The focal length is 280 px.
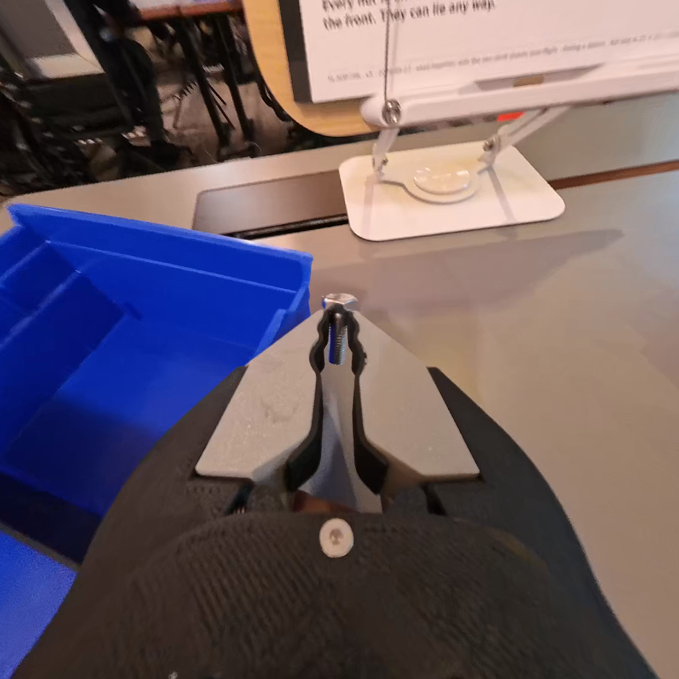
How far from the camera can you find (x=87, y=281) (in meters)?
0.223

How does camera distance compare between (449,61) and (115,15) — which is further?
(115,15)

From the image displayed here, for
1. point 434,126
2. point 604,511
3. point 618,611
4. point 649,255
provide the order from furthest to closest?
1. point 434,126
2. point 649,255
3. point 604,511
4. point 618,611

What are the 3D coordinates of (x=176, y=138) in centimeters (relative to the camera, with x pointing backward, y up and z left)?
(-220.7, 155.4, 126.4)

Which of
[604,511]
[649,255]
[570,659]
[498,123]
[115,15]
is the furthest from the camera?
[115,15]

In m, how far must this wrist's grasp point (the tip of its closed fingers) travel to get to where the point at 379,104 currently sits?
0.133

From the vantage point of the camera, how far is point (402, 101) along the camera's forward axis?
17.2 centimetres

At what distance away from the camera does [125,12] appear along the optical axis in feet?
4.299

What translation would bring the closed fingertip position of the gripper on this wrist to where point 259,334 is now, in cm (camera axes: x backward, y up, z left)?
(-5.9, -1.1, 5.9)

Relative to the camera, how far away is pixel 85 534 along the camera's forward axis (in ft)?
0.472

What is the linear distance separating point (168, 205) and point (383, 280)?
0.293 m

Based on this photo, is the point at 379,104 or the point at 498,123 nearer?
the point at 379,104

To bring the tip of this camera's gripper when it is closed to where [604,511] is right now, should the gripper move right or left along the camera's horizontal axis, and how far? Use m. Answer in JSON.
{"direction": "right", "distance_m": 0.149}

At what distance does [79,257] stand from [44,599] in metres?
0.208

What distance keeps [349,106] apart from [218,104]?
9.037 ft

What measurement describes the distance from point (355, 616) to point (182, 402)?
8.14 inches

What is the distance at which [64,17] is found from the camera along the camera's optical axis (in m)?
0.390

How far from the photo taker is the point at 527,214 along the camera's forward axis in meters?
0.294

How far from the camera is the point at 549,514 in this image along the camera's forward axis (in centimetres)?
5.7

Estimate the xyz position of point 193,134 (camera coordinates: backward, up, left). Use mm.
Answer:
(-2210, 1587, 1131)

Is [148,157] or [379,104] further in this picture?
[148,157]

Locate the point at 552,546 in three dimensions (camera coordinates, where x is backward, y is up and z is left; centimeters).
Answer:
(-5.2, -3.8, -3.9)

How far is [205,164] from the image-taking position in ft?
6.353

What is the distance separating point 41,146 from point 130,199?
2.404m

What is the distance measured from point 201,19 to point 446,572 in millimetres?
2311

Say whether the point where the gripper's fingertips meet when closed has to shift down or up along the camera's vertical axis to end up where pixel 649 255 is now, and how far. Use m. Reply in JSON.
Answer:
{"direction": "up", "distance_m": 0.062}

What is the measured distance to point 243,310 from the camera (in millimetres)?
194
